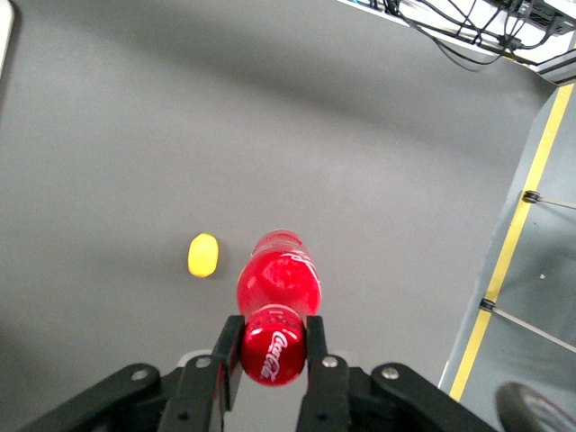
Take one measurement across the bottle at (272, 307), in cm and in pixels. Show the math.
Physical span: about 4.4 cm
Edge pixels: (238, 307), (319, 307)
Span in pixels = 319 - 238 = 81 px
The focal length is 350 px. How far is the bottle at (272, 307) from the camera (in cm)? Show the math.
Distance = focal length * physical span / span in pixels = 350 * 4.4 / 81 = 19.0 cm
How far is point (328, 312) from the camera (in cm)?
69.4
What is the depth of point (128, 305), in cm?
66.3
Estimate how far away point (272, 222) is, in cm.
66.6
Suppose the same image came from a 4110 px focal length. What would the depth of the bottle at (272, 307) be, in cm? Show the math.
Distance = focal length * physical span / span in pixels = 4110 * 4.4 / 81 = 223.3 cm
